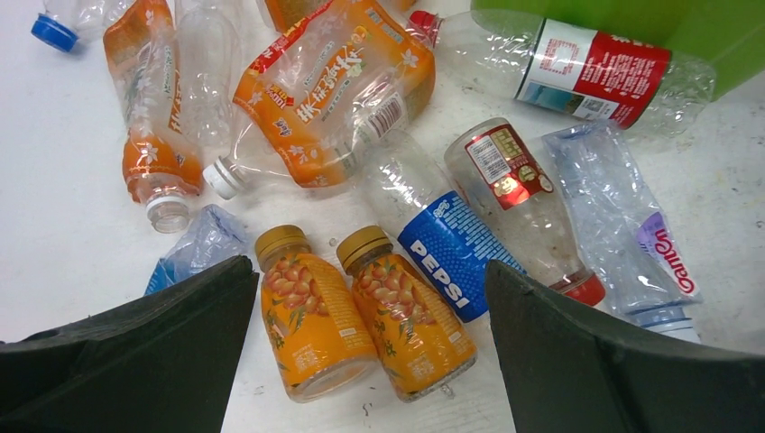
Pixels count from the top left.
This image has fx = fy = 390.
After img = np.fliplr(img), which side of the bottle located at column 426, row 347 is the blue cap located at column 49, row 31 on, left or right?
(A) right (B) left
A
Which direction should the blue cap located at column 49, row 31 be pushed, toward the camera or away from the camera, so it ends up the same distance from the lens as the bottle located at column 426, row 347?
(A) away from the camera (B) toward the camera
B
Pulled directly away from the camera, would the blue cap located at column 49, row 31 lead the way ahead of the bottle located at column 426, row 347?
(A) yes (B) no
A
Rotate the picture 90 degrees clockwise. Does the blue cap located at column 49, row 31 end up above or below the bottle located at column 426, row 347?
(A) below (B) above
B
